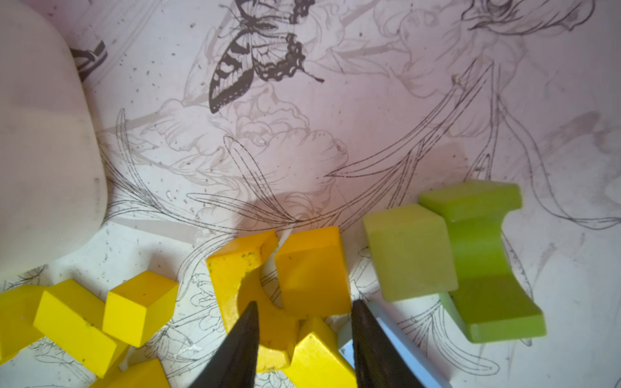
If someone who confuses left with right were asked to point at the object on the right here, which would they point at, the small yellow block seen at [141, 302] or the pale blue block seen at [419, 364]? The small yellow block
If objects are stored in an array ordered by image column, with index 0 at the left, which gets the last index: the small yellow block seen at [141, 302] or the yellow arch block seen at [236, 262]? The yellow arch block
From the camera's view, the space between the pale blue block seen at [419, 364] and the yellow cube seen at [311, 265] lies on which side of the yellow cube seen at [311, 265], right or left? Right
